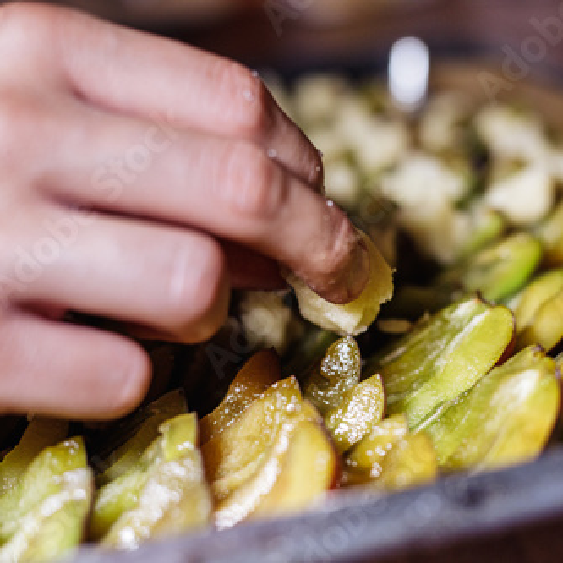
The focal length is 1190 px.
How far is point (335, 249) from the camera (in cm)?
22.6
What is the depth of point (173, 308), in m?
0.21
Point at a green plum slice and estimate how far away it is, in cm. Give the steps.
Position in the image: (499, 416)
Opposite edges: (438, 462), (557, 374)
Apparent span = sqrt((557 - 438)**2 + (462 - 374)**2) = 148 px
True span ~ 2.8 cm
Distance = focal length * true span / apparent span = 1190 * 2.8 / 148 = 22.5 cm
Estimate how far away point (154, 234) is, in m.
0.21
